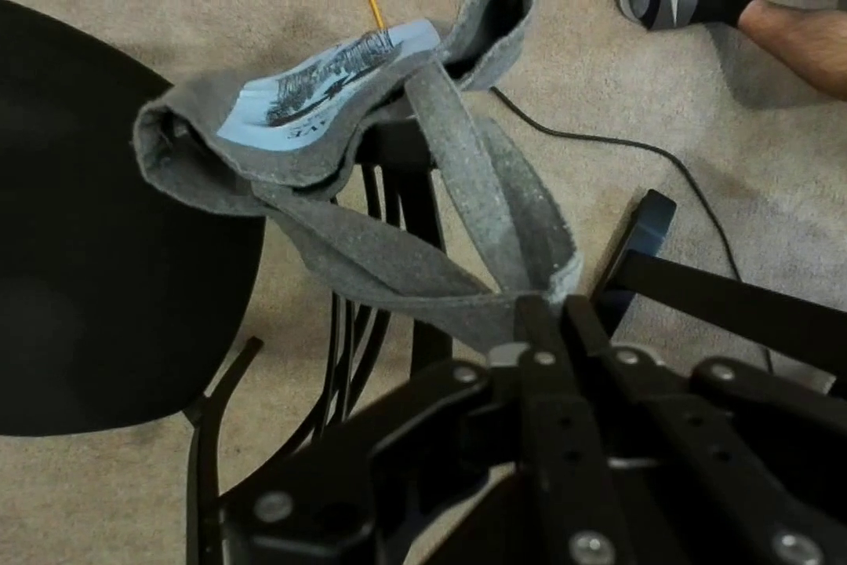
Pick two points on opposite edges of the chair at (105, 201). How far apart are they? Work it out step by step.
True span ≈ 43.4 cm
Edges: (105, 43), (105, 429)
Apparent span = 429 - 43 = 386 px
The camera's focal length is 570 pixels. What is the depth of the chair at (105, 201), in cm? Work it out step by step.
Distance = focal length * true span / apparent span = 570 * 43.4 / 386 = 64.1 cm
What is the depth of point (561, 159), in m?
1.24
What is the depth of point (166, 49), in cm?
101.5
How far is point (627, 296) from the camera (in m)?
1.26
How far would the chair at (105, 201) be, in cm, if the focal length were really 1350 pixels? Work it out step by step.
Distance = focal length * true span / apparent span = 1350 * 43.4 / 386 = 151.8 cm
